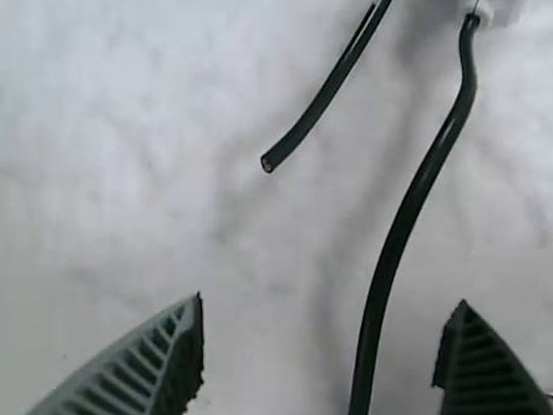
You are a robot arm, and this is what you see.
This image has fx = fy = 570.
Q1. Distance of the surface at [183, 172] from the lens? In cm, please. Format: JSON
A1. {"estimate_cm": 16.0}

Q2. Distance from the surface at [363, 170] to the surface at [130, 4]? In cm, please. Format: JSON
A2. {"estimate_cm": 8.5}

Q3. How far do you reckon the surface at [456, 99] is from the surface at [183, 172]? In cm, please. Format: JSON
A3. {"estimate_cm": 7.4}

Q4. Give the depth of the surface at [363, 170] relative to the camera. In cm, please. Format: JSON
A4. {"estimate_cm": 15.7}

Q5. What's the camera depth reading for the surface at [456, 99]? In cm, please. Format: JSON
A5. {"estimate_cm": 14.3}

Q6. Is the surface at [148, 8] more distant from the camera than 23 cm? Format: JSON
A6. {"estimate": false}

Q7. What depth does the camera see the surface at [130, 4] at? In cm, please. Format: JSON
A7. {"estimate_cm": 16.7}

